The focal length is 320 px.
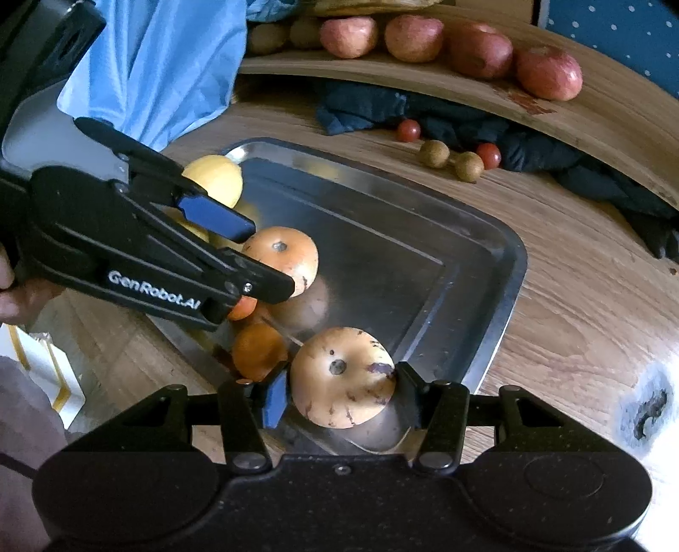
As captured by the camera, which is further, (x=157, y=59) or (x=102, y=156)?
(x=157, y=59)

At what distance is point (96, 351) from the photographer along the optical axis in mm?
208

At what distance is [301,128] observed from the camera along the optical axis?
331mm

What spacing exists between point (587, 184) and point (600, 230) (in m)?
0.047

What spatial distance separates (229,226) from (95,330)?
16.6cm

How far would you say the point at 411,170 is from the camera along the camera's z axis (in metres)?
0.274

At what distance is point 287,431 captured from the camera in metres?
0.157

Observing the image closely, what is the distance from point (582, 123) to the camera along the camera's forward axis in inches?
7.93

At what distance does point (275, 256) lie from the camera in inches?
7.19

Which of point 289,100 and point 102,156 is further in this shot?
point 289,100

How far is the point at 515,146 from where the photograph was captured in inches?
9.70

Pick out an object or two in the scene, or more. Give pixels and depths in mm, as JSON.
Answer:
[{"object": "orange-tan apple", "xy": [285, 258], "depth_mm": 183}, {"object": "steel tray", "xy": [497, 314], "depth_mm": 179}]

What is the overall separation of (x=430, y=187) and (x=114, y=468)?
0.278 metres

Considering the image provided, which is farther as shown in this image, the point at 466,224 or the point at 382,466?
the point at 466,224

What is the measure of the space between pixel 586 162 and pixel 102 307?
467 millimetres

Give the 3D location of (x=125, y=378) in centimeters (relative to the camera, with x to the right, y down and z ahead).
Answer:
(-16.4, 6.3, 19.4)

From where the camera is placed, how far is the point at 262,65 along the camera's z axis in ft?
1.049

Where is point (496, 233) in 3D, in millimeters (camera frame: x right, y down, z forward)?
(112, -44, 212)
